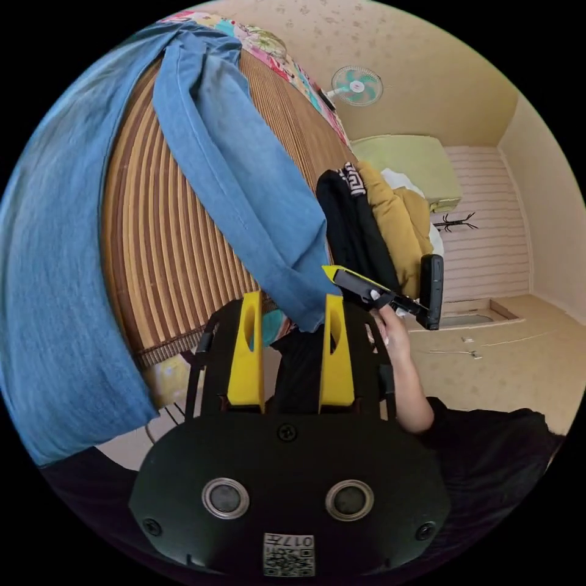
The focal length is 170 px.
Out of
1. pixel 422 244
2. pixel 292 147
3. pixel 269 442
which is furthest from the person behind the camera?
pixel 422 244

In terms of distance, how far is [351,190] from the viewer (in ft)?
0.99

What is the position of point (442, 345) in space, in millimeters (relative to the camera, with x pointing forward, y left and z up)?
(989, -1098, -342)

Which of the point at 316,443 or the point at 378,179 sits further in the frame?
the point at 378,179

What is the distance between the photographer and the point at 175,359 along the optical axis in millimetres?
113

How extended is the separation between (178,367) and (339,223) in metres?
0.36

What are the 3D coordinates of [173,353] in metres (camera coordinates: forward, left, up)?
(0.108, 0.093, -0.040)

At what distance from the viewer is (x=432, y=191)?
1.23 metres

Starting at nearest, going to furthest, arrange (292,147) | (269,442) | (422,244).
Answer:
(269,442)
(292,147)
(422,244)

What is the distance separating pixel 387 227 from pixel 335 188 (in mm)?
137

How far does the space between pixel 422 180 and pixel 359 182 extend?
180.8cm

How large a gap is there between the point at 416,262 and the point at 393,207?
12.9cm

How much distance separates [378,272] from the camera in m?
0.34

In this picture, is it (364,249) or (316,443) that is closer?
(316,443)

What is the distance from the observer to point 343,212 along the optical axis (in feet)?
1.08

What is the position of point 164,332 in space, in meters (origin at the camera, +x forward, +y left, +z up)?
(0.104, 0.097, -0.025)

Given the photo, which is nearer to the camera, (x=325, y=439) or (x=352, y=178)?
(x=325, y=439)

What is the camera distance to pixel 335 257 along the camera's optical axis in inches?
13.50

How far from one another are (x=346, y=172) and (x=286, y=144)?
0.433 ft

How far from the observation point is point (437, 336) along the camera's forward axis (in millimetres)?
1132

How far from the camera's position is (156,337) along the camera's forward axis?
0.10 m

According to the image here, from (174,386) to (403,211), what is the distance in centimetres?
47.6

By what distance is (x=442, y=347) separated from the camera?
958mm
